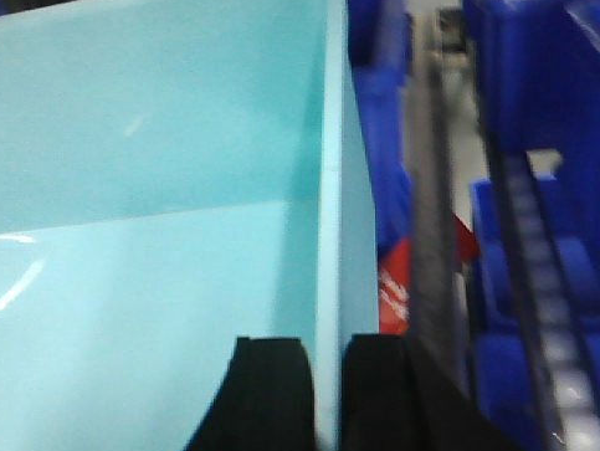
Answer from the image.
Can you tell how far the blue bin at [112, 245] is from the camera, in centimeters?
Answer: 27.9 centimeters
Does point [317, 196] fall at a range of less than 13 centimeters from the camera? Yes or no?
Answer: No
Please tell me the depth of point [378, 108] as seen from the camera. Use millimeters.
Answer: 469 millimeters
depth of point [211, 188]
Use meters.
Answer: 0.271 meters
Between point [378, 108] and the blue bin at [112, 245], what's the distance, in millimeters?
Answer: 257 millimeters
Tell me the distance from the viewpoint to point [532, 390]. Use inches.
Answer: 17.1 inches
